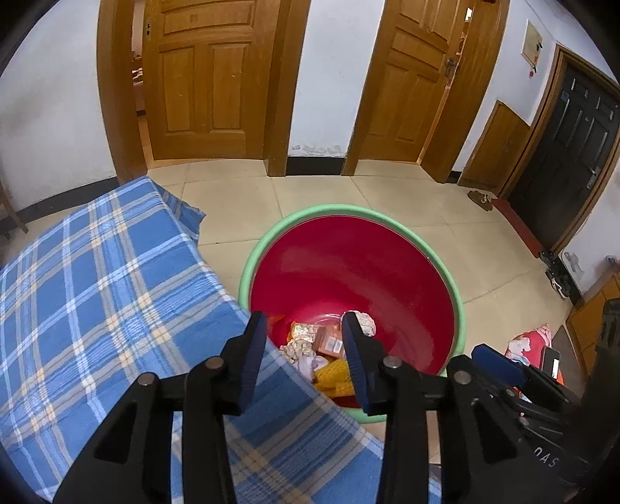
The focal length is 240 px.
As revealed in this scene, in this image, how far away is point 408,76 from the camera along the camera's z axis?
115.9 centimetres

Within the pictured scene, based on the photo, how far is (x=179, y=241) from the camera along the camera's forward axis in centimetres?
21.4

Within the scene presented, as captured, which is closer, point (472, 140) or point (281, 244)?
point (281, 244)

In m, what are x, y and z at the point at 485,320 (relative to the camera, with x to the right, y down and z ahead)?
(0.843, 0.301, 0.865)

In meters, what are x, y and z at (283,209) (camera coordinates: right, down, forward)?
(-0.112, -0.223, 1.123)

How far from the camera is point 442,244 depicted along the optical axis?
1.15 metres

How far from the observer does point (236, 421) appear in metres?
0.12

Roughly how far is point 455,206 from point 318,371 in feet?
5.39

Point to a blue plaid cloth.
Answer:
[97,291]

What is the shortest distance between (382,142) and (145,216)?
1.72m

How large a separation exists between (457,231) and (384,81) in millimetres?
1061

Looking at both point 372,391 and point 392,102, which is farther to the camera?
point 392,102

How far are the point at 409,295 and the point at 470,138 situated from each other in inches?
71.13

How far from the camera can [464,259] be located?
1109 millimetres

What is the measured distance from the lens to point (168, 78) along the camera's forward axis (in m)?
0.90

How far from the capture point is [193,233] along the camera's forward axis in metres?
0.40

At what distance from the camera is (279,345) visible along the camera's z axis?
395 mm

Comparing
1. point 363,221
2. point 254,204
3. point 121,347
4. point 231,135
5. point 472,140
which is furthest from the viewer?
point 472,140
